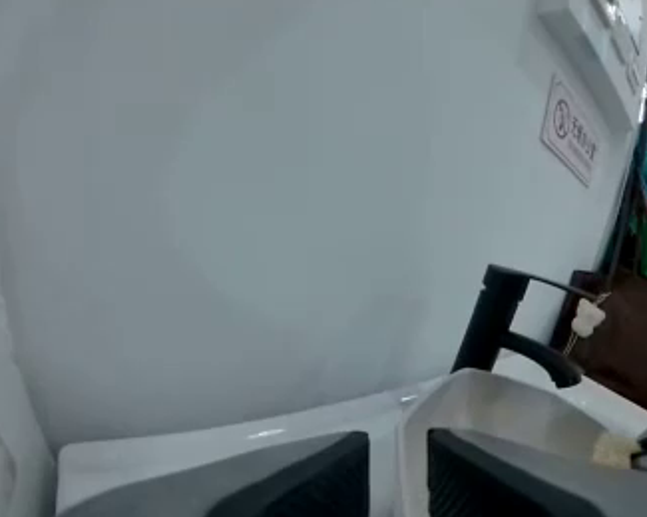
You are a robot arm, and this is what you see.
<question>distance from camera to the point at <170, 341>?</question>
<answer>around 224 mm</answer>
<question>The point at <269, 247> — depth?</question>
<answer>around 243 mm</answer>
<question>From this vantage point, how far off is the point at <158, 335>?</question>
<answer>around 219 mm</answer>
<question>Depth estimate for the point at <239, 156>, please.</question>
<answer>around 215 mm</answer>
